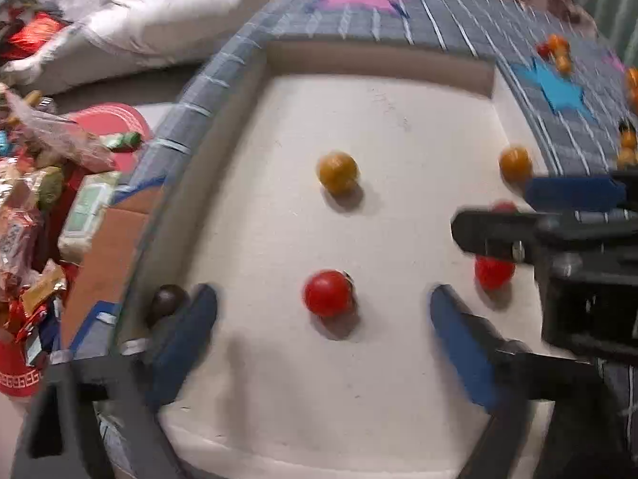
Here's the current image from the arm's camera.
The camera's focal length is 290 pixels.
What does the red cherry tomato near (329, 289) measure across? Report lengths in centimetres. 2.0
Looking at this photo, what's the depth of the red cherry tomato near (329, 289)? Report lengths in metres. 0.115
